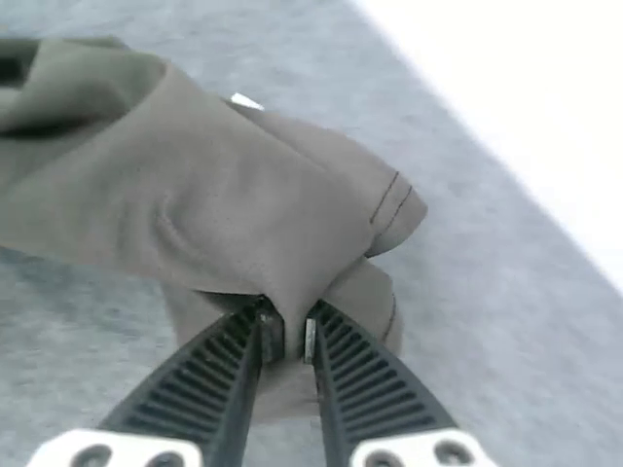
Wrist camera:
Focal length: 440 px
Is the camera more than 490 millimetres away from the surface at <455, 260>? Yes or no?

no

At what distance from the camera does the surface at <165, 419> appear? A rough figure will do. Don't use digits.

eighty-one millimetres

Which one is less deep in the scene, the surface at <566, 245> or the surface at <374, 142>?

the surface at <374, 142>

